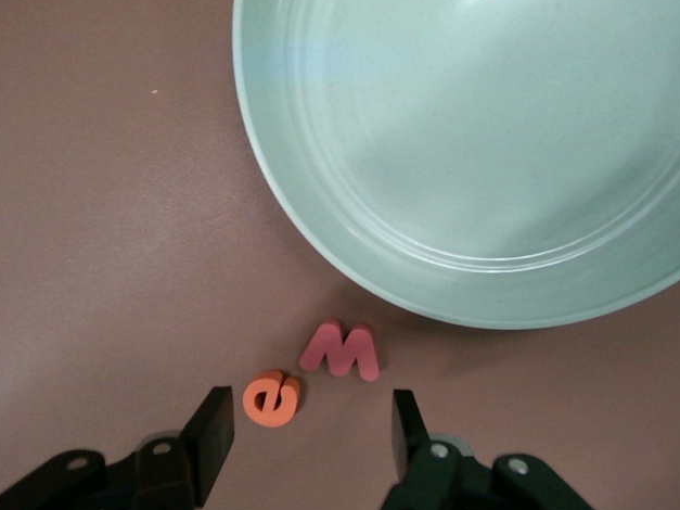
Operator: Is the green plate located at (319,234) at less than 9 cm from the camera? Answer yes or no.
Robot: no
Operator: Is the surface at (600,495) at less than 10 cm from the camera? Answer yes or no.
Robot: no
Operator: Is the surface at (572,55) at less than 8 cm from the camera? Answer yes or no.
Robot: no
